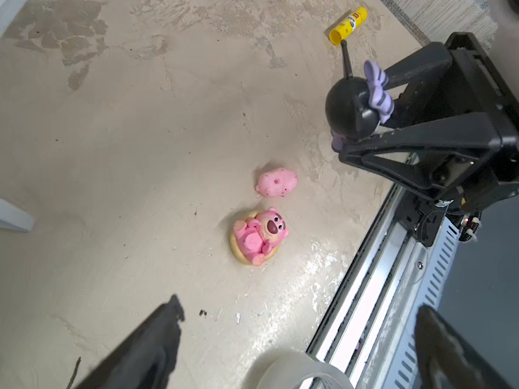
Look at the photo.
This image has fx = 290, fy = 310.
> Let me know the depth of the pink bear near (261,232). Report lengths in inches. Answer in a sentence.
Along the camera's viewing axis, the pink bear near (261,232) is 12.1 inches out.
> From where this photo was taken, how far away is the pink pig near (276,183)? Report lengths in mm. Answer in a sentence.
Along the camera's viewing axis, the pink pig near (276,183) is 341 millimetres out.
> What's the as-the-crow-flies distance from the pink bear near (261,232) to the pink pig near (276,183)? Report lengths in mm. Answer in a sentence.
The real-world distance between the pink bear near (261,232) and the pink pig near (276,183) is approximately 58 millimetres.
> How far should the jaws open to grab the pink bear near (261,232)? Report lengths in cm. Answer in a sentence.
The pink bear near (261,232) is roughly 5.4 centimetres across.
